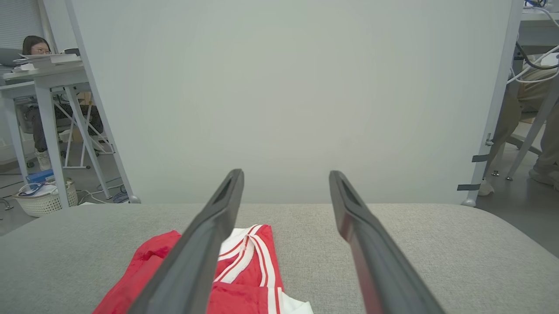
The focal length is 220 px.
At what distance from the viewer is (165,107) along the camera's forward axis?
67.9 cm

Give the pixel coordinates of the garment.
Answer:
(245, 270)

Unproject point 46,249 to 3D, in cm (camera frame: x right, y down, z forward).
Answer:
(-42.8, 17.3, 37.3)

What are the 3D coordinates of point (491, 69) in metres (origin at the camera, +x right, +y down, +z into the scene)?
(0.532, -0.217, 0.514)

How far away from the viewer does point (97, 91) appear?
2.288 ft

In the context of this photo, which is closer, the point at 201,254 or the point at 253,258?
the point at 201,254

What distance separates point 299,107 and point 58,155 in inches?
47.32

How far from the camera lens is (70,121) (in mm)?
2061

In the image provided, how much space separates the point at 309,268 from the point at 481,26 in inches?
26.38

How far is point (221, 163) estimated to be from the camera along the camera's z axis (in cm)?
72.0

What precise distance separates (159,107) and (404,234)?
2.408 ft

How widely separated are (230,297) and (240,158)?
0.497 metres

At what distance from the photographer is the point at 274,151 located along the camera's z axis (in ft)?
2.214

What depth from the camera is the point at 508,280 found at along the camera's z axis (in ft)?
0.838

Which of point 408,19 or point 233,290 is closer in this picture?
point 233,290

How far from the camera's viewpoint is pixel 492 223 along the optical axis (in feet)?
1.224

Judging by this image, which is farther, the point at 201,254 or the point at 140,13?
the point at 140,13

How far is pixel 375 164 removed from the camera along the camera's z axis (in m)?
0.642
